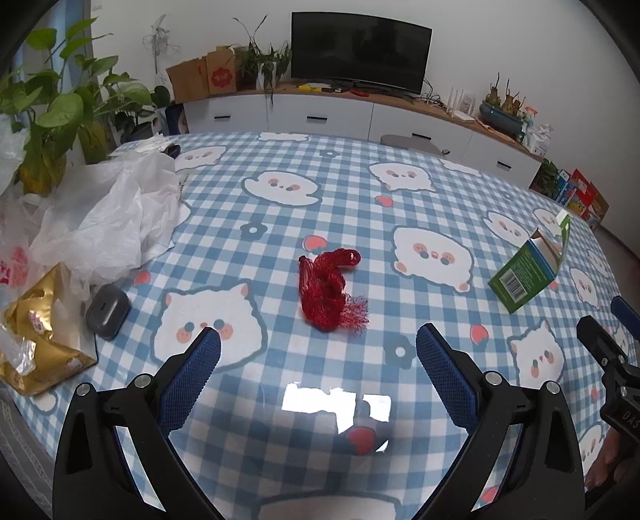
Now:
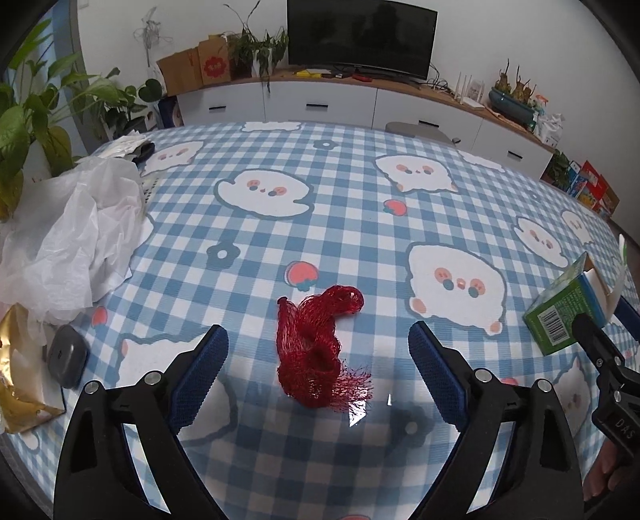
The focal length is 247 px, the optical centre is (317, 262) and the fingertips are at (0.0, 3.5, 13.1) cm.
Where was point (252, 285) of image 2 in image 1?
[278, 250]
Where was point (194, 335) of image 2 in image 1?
[232, 285]
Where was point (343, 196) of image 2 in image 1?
[344, 192]
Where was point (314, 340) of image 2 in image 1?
[326, 279]
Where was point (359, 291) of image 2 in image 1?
[357, 252]
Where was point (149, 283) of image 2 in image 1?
[191, 251]
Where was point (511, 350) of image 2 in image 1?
[478, 305]
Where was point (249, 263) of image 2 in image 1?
[275, 236]
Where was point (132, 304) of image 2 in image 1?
[175, 266]
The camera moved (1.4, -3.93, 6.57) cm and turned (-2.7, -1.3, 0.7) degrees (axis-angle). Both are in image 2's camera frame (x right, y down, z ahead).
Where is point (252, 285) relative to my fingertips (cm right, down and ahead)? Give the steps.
Same point in image 1: (278, 250)
Lens distortion: small
Corrected for the turn = (278, 250) rotated by (2.7, 1.3, -0.7) degrees = (283, 239)
Parallax in y = 239 - 285 = -46 px
Pixels from centre = 239 - 262 = -23 px
Depth = (focal length * move down - pixels from centre * move ahead) / parallax = (247 * (-3.93) - (-23) * 6.57) / (-46) = (-970.71 - (-151.11)) / (-46) = -819.6 / (-46) = 17.8 cm
Right of the camera = (x - centre x) * depth / focal length = (252 - 317) * 17.8 / 247 = -4.7 cm
Down from the camera = (y - centre y) * depth / focal length = (285 - 262) * 17.8 / 247 = 1.7 cm
From the fingertips = (right, down, depth) - fingertips = (-4.7, 1.7, 17.8) - (0.0, 3.5, 13.1) = (-4.7, -1.8, 4.7) cm
If I closed now, would that point be between the fingertips? no
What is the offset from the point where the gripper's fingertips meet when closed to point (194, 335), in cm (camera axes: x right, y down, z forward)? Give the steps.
Same point in image 1: (232, 285)
Lens distortion: too large to triangulate
Depth by eye: about 15.2 cm
Right of the camera: about -8.7 cm
Down from the camera: about 5.1 cm
From the fingertips = (right, down, depth) - fingertips = (-8.7, 5.1, 15.2) - (0.0, 3.5, 13.1) = (-8.7, 1.6, 2.1) cm
If I closed now, would that point be between the fingertips? no
